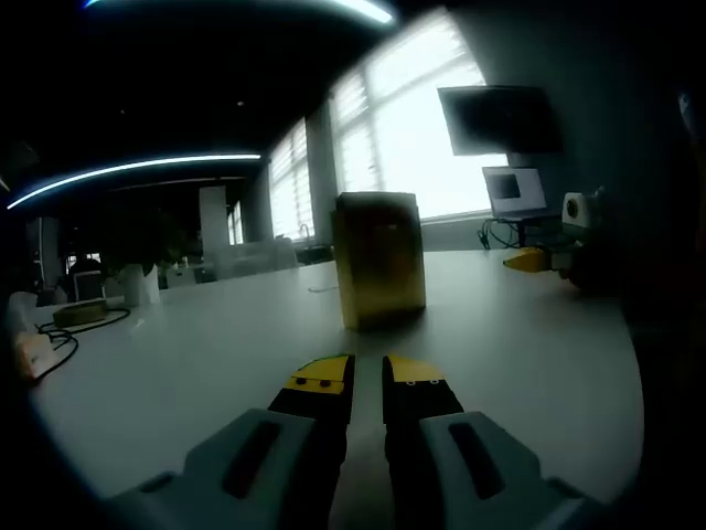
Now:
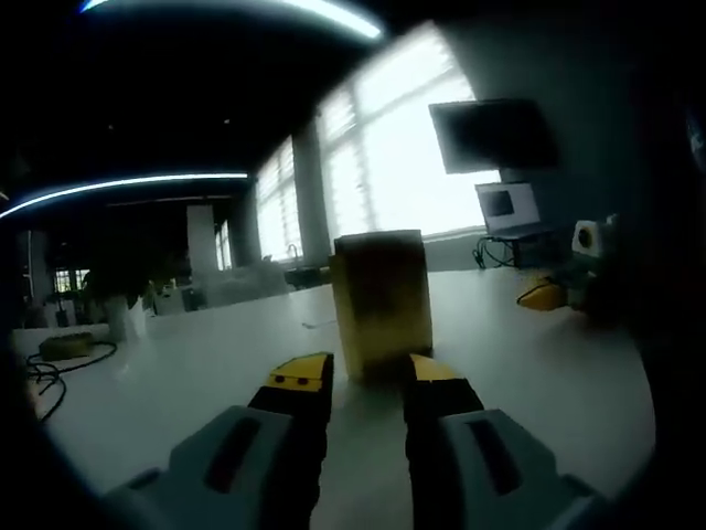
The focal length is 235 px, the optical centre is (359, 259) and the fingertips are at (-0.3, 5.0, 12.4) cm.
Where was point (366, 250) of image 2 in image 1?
[365, 208]
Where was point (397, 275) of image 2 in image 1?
[393, 237]
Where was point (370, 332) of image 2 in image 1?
[365, 290]
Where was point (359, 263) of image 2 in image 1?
[357, 219]
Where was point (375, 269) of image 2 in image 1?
[371, 226]
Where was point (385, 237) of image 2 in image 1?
[382, 198]
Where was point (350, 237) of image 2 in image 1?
[350, 195]
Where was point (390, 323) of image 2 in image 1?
[384, 282]
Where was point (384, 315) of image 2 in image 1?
[379, 273]
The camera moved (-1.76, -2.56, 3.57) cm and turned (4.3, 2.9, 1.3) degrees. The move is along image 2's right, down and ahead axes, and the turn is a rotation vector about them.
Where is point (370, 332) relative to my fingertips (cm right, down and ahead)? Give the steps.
Same point in image 1: (365, 290)
Lens distortion: too large to triangulate
Depth ≈ 25.2 cm
Right of the camera ≈ 1.2 cm
Down from the camera ≈ 8.2 cm
Offset = (right, down, depth) - fingertips = (1.2, 8.2, 25.2) - (-0.3, 5.0, 12.4) = (1.5, 3.2, 12.8) cm
Would the fingertips close on that exact spot? no
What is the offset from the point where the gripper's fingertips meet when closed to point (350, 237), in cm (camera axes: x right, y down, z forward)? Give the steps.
Same point in image 1: (350, 195)
Lens distortion: too large to triangulate
Depth ≈ 24.0 cm
Right of the camera = (x - centre x) * depth / focal length = (350 - 359) * 24.0 / 235 = -0.9 cm
Down from the camera = (y - centre y) * depth / focal length = (237 - 259) * 24.0 / 235 = -2.2 cm
Offset = (right, down, depth) - fingertips = (-0.9, -2.2, 24.0) - (-0.3, 5.0, 12.4) = (-0.6, -7.2, 11.6) cm
Would the fingertips close on that exact spot? no
